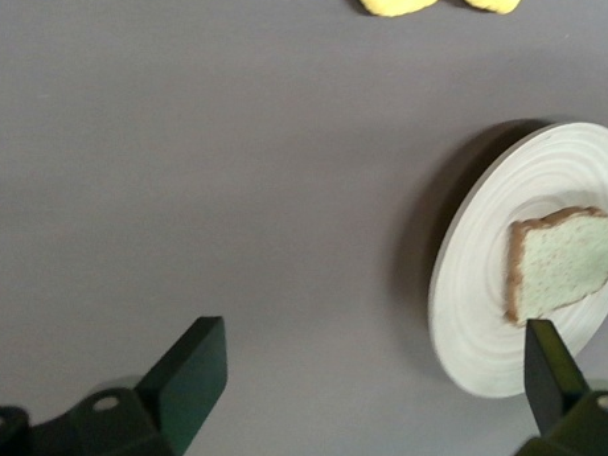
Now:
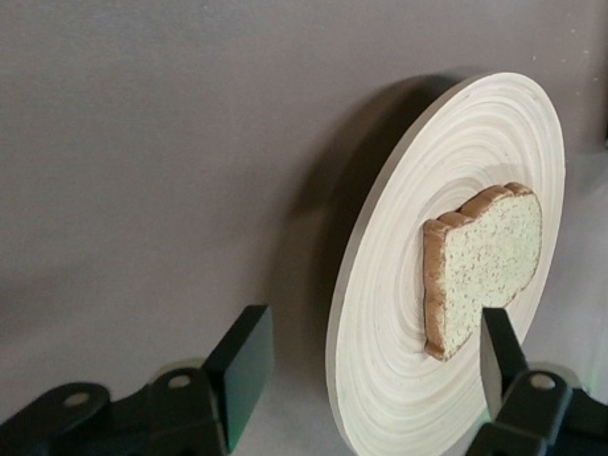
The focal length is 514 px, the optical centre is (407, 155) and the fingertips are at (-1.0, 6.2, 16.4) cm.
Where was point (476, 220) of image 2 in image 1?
[554, 227]
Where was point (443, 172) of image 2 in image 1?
[530, 189]
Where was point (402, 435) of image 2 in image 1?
[482, 373]
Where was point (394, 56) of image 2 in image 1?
[502, 105]
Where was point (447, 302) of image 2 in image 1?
[523, 283]
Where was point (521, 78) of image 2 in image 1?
[598, 127]
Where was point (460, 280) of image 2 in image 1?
[536, 270]
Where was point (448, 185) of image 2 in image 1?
[534, 199]
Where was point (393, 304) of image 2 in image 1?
[482, 276]
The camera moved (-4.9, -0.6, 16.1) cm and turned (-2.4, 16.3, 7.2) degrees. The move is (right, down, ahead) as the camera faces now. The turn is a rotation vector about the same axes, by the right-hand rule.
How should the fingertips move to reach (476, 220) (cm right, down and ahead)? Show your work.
In image 1: (554, 227)
Lens distortion: small
With the camera's turn undone = (554, 227) rotated by (2.4, -16.3, -7.2) degrees = (410, 193)
Disparity in x = 410 - 476 = -66 px
Pixels from centre = 410 - 407 = 3 px
Depth = (focal length * move right - pixels from centre * move ahead) / disparity = (514 * (-4.9) - 3 * 16.1) / (-66) = (-2518.6 - 48.3) / (-66) = -2566.9 / (-66) = 38.9 cm
Right of the camera = (x - centre x) * depth / focal length = (476 - 407) * 38.9 / 514 = 5.2 cm
Down from the camera = (y - centre y) * depth / focal length = (220 - 155) * 38.9 / 514 = 4.9 cm
From the fingertips = (right, down, depth) - fingertips = (5.2, 4.9, 38.9) - (-1.0, 6.2, 16.4) = (6.2, -1.3, 22.5) cm
Between the fingers? no
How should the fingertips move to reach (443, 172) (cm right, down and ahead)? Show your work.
In image 1: (530, 189)
Lens distortion: small
With the camera's turn undone = (530, 189) rotated by (2.4, -16.3, -7.2) degrees = (384, 161)
Disparity in x = 384 - 443 = -59 px
Pixels from centre = 384 - 407 = -23 px
Depth = (focal length * move right - pixels from centre * move ahead) / disparity = (514 * (-4.9) - (-23) * 16.1) / (-59) = (-2518.6 - (-370.3)) / (-59) = -2148.3 / (-59) = 36.4 cm
Right of the camera = (x - centre x) * depth / focal length = (443 - 407) * 36.4 / 514 = 2.5 cm
Down from the camera = (y - centre y) * depth / focal length = (172 - 155) * 36.4 / 514 = 1.2 cm
From the fingertips = (right, down, depth) - fingertips = (2.5, 1.2, 36.4) - (-1.0, 6.2, 16.4) = (3.5, -5.0, 20.0) cm
Between the fingers? no
